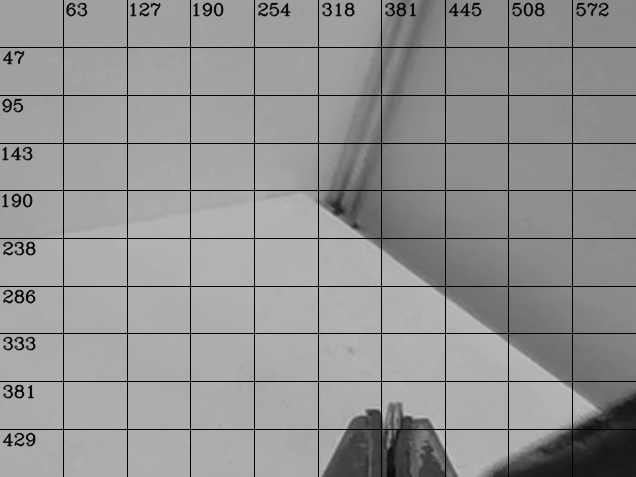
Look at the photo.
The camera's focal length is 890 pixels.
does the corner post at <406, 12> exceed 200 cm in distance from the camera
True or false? False
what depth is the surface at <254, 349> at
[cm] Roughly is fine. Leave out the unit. 73
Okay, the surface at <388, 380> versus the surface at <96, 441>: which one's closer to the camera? surface at <96, 441>
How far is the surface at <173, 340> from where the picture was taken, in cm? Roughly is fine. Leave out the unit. 71
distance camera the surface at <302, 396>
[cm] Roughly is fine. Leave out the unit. 70
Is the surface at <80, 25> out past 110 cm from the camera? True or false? False
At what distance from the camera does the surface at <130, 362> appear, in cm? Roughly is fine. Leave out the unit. 67
